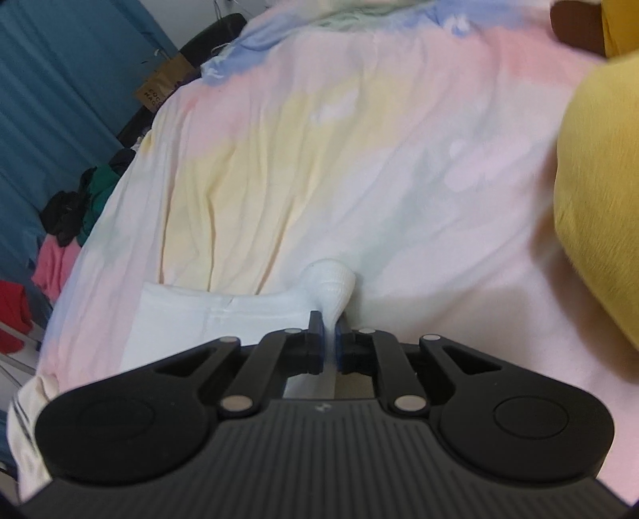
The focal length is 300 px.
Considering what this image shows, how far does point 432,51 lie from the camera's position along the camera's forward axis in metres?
0.280

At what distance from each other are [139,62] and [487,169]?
183.7 cm

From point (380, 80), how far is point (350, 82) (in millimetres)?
39

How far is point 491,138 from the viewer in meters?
0.201

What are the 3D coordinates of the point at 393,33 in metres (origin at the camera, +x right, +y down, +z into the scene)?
(0.097, -0.313, 0.334)

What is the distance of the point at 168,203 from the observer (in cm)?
33.7

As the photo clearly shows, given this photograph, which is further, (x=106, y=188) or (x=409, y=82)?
(x=106, y=188)

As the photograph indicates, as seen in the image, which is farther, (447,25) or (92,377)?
(447,25)

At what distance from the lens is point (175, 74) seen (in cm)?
110.9

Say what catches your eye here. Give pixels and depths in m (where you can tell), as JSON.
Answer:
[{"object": "sheet", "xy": [319, 159], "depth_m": 0.264}, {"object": "yellow plush cushion", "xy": [598, 199]}, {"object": "shorts", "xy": [223, 315]}]

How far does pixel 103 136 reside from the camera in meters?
1.141

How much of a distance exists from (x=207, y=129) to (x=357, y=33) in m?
0.274

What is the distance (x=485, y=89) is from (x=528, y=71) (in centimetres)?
6.7

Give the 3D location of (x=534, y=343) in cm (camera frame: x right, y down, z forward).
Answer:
(11.5, 5.0, 12.9)

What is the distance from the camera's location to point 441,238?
18.2 cm

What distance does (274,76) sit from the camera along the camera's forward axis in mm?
401

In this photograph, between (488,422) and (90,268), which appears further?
(90,268)

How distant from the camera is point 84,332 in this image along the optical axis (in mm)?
280
